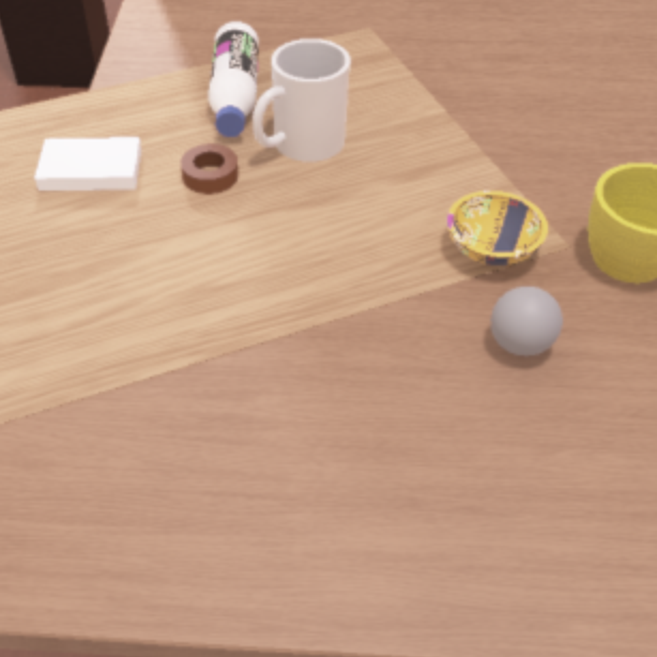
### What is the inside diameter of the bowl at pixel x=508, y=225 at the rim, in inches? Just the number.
3.1

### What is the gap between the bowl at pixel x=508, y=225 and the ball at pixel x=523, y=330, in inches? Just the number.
1.7

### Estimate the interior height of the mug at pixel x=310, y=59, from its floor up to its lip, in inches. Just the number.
3.5

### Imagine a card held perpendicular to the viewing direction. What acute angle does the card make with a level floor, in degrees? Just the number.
42

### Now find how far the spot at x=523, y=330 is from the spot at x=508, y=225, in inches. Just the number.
6.5

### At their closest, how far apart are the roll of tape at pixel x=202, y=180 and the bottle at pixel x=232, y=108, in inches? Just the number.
0.9

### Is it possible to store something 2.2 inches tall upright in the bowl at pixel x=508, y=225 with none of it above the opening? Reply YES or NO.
NO

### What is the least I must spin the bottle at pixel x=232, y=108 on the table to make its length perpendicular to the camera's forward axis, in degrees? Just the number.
89

